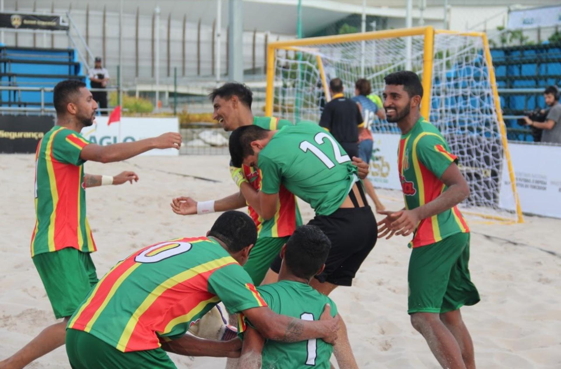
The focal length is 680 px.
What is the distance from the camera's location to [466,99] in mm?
10789

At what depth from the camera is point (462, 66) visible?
1038 centimetres

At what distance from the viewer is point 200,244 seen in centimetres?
291

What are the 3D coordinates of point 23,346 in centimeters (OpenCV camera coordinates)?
(-168, 106, 448)

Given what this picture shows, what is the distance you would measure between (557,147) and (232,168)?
657cm

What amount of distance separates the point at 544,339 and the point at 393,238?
3.35 meters

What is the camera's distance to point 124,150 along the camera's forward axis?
3.73m

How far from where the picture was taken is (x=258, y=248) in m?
4.15

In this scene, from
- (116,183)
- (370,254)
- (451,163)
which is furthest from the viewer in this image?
(370,254)

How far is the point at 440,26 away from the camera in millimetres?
46000

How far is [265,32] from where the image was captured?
46438 mm

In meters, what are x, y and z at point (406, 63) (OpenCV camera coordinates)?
(2.92, -2.80, 15.87)

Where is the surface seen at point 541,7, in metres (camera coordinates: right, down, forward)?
(7.97, -5.41, 20.91)

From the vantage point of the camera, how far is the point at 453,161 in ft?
12.0

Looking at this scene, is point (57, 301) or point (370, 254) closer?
point (57, 301)

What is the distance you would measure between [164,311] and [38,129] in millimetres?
12809

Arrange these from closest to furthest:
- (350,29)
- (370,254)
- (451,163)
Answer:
1. (451,163)
2. (370,254)
3. (350,29)

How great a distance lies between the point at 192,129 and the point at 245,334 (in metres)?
18.7

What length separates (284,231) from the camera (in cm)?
409

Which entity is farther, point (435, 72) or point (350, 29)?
point (350, 29)

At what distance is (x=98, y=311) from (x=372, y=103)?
806 cm

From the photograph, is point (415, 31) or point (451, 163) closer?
point (451, 163)

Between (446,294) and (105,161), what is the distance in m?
2.07
